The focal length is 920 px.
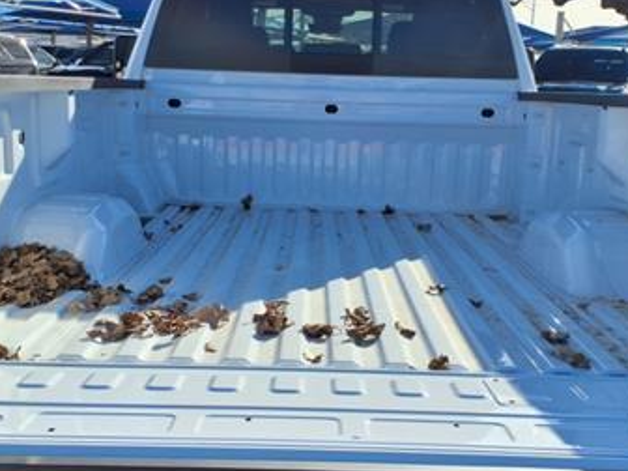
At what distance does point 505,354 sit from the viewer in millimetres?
2746

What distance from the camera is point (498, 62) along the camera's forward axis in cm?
506

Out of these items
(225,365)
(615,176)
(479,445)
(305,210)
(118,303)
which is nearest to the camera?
(479,445)

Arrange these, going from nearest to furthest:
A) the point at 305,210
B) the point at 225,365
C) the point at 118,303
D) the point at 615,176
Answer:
the point at 225,365 < the point at 118,303 < the point at 615,176 < the point at 305,210

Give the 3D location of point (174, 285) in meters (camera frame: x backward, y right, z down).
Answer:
(-3.41, -0.51, 0.18)

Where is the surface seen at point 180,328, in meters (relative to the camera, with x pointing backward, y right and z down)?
(-2.90, -0.42, 0.29)

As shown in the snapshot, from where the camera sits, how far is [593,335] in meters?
2.92

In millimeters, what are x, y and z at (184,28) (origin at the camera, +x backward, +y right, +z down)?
(-5113, -706, -1119)

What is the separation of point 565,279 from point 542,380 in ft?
3.40

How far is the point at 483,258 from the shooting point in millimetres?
3950

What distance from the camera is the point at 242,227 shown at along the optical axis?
441 centimetres

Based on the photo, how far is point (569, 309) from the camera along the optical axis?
323cm

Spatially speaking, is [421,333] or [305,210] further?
[305,210]

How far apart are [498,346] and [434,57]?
2.62 metres

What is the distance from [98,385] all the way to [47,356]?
0.31 m

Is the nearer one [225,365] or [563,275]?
[225,365]

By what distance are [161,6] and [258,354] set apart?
3.00 metres

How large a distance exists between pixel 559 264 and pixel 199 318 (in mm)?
1423

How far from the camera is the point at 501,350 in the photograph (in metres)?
2.79

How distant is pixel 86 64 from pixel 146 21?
20.1 metres

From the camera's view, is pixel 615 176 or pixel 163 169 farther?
pixel 163 169

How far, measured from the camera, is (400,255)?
397 cm

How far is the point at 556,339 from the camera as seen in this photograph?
2.86m
